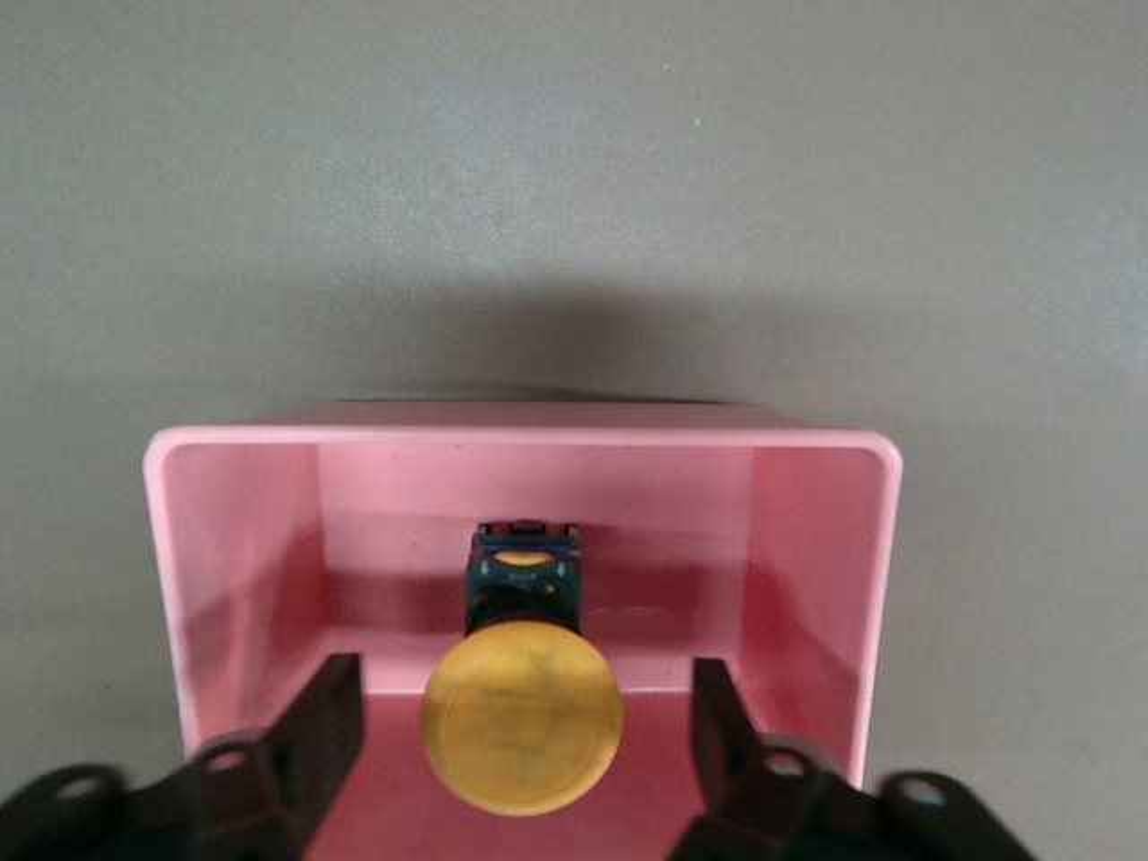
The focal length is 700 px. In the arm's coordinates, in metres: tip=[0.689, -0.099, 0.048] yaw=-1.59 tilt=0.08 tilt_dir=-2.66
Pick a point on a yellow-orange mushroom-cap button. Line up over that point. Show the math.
Yellow-orange mushroom-cap button: pixel (524, 721)
Where the gripper would land: (532, 685)
Error right in the picture ≈ -0.001 m
Error up in the picture ≈ 0.012 m, after correcting for the viewing angle (in raw pixels, the point is below the landing spot)
Picture right, in the arm's axes = (cos(yaw), sin(yaw)) = (cos(-1.59), sin(-1.59)) = (-0.019, -1.000)
Picture up, in the arm's axes = (-sin(yaw), cos(yaw)) = (1.000, -0.019)
Move = error right × picture right + error up × picture up = -0.001 × (-0.019, -1.000) + 0.012 × (1.000, -0.019) = (0.012, 0.001) m
Target = tip + move = (0.689, -0.099) + (0.012, 0.001) = (0.701, -0.098) m
Distance to move = √(0.012² + 0.001²) = 0.012 m
Lined up already (within 0.02 m)? 0.012 < 0.02, so yes
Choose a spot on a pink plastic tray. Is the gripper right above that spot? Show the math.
Pink plastic tray: pixel (818, 537)
Where the gripper would land: (532, 685)
Error right in the picture ≈ 0.068 m
Error up in the picture ≈ 0.033 m
Picture right, in the arm's axes = (cos(yaw), sin(yaw)) = (cos(-1.59), sin(-1.59)) = (-0.019, -1.000)
Picture up, in the arm's axes = (-sin(yaw), cos(yaw)) = (1.000, -0.019)
Move = error right × picture right + error up × picture up = 0.068 × (-0.019, -1.000) + 0.033 × (1.000, -0.019) = (0.032, -0.069) m
Target = tip + move = (0.689, -0.099) + (0.032, -0.069) = (0.721, -0.168) m
Distance to move = √(0.032² + (-0.069)²) = 0.076 m
Lined up (within 0.02 m)? 0.076 ≥ 0.02, so no
